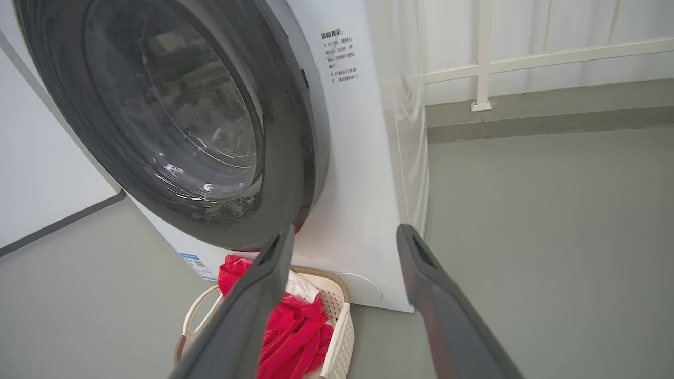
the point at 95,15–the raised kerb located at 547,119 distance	50 inches.
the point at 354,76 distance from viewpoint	11 inches.
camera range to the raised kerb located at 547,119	38 inches.
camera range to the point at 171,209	19 inches.
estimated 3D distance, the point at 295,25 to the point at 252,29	2 inches.
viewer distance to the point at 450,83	46 inches.
